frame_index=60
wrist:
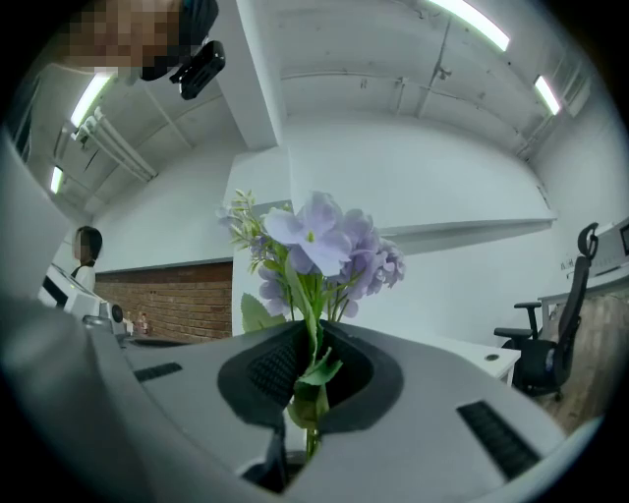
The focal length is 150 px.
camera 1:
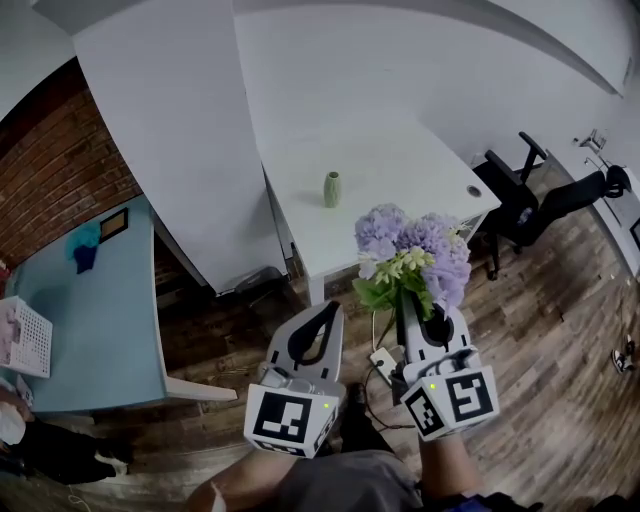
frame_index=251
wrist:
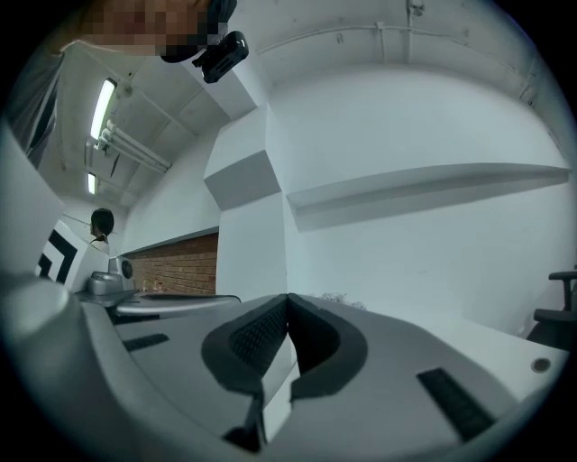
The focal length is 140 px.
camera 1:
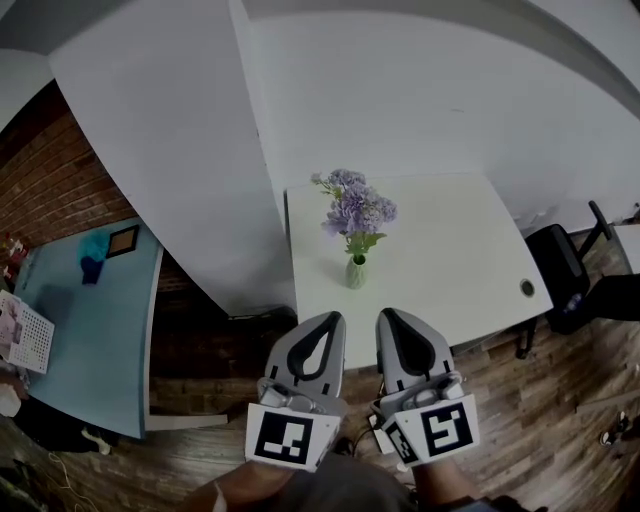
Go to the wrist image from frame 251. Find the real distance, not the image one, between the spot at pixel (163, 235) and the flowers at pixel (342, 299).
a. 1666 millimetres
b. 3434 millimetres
a
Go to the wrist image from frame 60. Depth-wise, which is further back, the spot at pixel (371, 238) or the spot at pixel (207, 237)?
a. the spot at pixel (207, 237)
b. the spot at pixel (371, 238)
a
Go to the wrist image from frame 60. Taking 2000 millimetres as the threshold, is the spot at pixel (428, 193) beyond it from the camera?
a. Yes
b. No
b
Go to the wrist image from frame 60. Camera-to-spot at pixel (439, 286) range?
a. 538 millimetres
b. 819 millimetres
b
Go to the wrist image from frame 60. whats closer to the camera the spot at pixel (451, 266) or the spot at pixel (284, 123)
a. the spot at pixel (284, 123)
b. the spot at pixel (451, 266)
b
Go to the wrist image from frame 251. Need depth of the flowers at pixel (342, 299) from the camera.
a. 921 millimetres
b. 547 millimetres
b
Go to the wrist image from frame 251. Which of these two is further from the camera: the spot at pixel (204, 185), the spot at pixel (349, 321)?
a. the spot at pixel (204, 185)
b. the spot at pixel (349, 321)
a
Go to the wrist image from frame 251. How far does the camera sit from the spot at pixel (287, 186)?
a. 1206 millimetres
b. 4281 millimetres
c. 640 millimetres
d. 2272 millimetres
c
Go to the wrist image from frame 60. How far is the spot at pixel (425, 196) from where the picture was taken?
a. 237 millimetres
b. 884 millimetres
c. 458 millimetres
b
